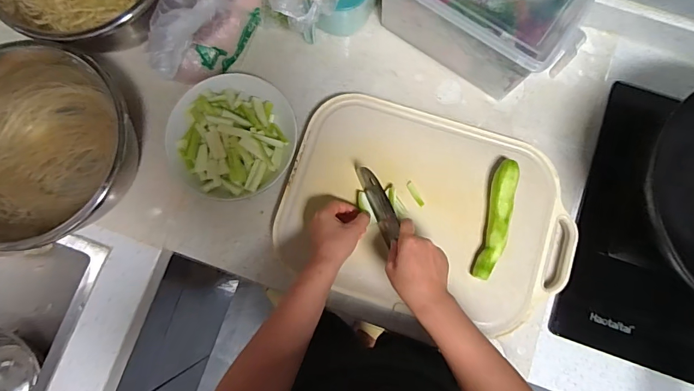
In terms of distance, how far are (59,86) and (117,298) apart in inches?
13.19

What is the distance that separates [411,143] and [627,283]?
38.2cm

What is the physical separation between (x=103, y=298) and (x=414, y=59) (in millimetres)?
640

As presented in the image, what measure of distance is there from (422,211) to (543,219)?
0.593 ft

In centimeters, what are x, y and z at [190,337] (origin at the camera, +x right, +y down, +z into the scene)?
(-52.6, 47.9, 134.9)

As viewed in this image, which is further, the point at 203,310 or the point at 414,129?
the point at 203,310

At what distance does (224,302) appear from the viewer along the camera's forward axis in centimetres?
139.1

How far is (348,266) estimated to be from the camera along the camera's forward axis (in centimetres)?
60.2

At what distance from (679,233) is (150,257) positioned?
75.5 centimetres

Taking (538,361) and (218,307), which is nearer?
(538,361)

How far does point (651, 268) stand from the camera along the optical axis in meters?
0.581

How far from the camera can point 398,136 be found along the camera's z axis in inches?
24.55

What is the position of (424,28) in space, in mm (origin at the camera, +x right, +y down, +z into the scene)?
(116, -248, 597)

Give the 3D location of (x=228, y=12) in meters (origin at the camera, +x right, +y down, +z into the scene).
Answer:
(-0.184, -0.283, 0.619)

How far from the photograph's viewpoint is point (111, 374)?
606 mm

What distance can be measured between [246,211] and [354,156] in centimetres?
19.3

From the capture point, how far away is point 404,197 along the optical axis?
0.617 m

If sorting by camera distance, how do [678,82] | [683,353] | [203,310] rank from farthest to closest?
[203,310]
[678,82]
[683,353]

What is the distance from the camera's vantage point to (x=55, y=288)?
2.714ft

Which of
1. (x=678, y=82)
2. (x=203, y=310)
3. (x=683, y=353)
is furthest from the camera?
(x=203, y=310)

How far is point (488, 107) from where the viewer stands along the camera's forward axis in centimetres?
66.5

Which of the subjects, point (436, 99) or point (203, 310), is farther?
point (203, 310)

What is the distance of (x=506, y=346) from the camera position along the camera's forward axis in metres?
0.595
